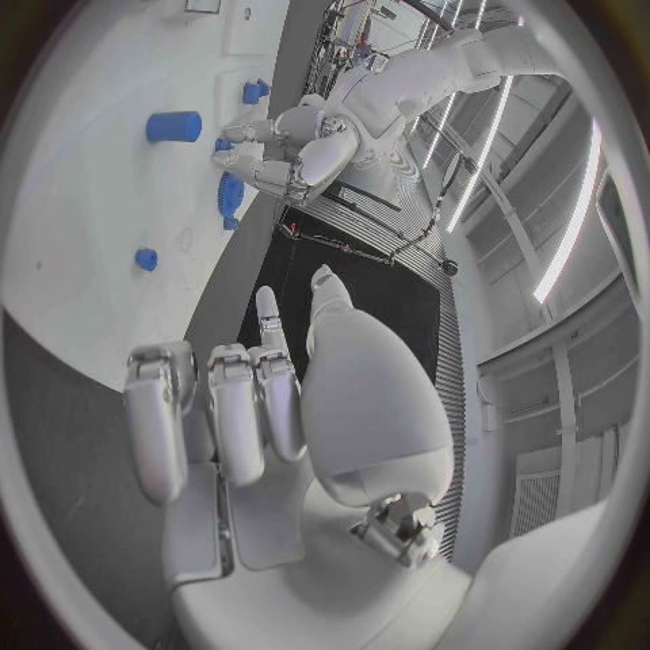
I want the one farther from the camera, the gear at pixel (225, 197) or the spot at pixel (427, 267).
the spot at pixel (427, 267)
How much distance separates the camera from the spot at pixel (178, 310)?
Around 7.6 inches.
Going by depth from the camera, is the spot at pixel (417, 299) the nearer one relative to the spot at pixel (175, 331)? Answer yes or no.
No.
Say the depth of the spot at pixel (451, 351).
Maybe 44.8 inches.
